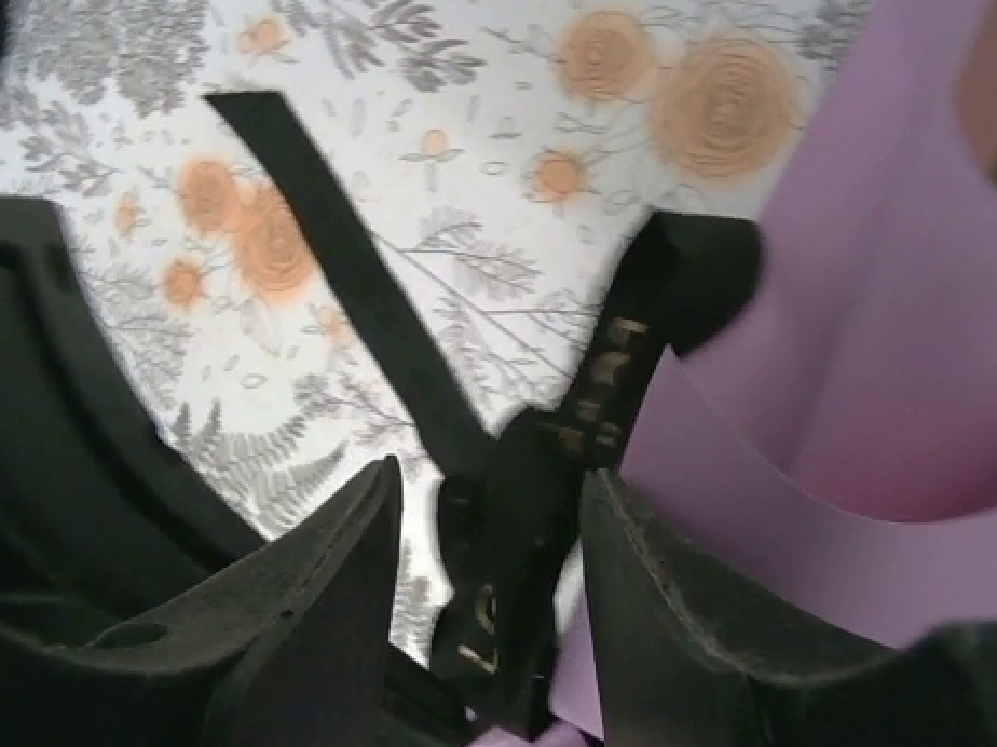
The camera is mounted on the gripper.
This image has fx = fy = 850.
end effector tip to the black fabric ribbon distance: 0.043 m.
